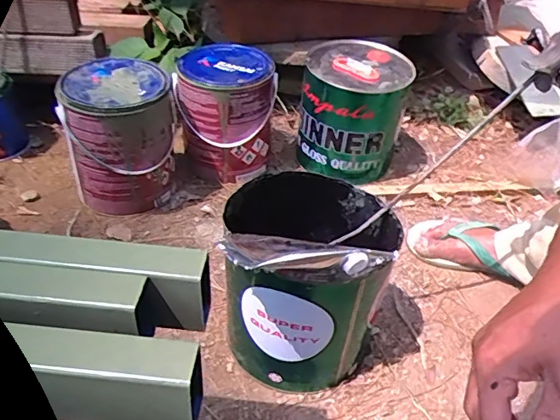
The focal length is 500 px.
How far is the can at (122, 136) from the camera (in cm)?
81.9
